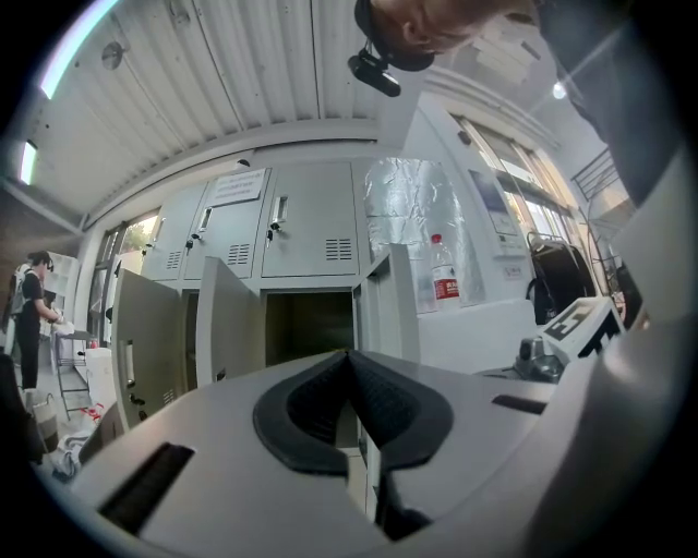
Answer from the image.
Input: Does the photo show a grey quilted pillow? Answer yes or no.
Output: No
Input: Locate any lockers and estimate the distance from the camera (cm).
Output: (293,235), 44.1 cm
